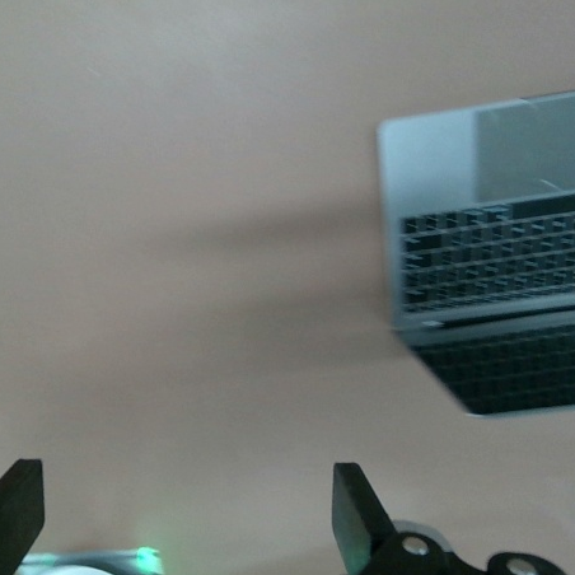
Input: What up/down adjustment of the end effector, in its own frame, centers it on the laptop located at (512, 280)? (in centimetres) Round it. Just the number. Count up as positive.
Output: 4
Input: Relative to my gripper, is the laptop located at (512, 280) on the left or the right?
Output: right
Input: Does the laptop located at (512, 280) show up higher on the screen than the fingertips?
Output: yes
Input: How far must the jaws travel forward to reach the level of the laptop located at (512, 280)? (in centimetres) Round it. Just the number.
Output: 33
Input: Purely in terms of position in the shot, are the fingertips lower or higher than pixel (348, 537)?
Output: higher
